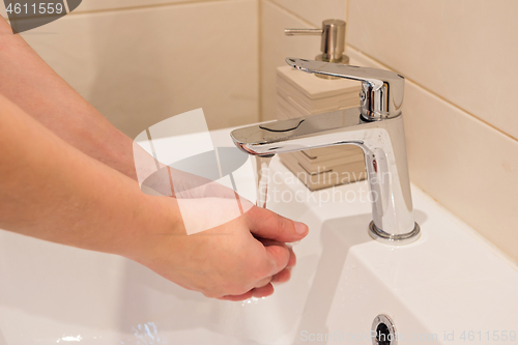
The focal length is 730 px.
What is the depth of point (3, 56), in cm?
66.2
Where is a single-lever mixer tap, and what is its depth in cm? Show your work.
Location: (360, 133)
Edges: (287, 62), (420, 232)
Span in pixels = √((420 - 287)² + (232 - 62)²) = 216 px
Actual span ≈ 18.1 cm
Depth = focal length × actual span / span in pixels = 730 × 18.1 / 216 = 61.2 cm
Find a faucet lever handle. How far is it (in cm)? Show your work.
Location: (372, 86)
Edges: (286, 58), (402, 103)
Span in pixels = √((402 - 286)² + (103 - 58)²) = 124 px
Actual span ≈ 10.2 cm
Depth = focal length × actual span / span in pixels = 730 × 10.2 / 124 = 60.0 cm
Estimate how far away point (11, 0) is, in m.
0.905
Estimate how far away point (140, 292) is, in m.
0.731
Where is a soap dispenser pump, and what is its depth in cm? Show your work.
Location: (327, 40)
Edges: (285, 29), (348, 57)
Span in pixels = √((348 - 285)² + (57 - 29)²) = 69 px
Actual span ≈ 6.8 cm
Depth = focal length × actual span / span in pixels = 730 × 6.8 / 69 = 71.9 cm
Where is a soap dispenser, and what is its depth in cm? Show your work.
Location: (320, 102)
Edges: (314, 29), (324, 187)
Span in pixels = √((324 - 314)² + (187 - 29)²) = 158 px
Actual span ≈ 15.9 cm
Depth = focal length × actual span / span in pixels = 730 × 15.9 / 158 = 73.5 cm
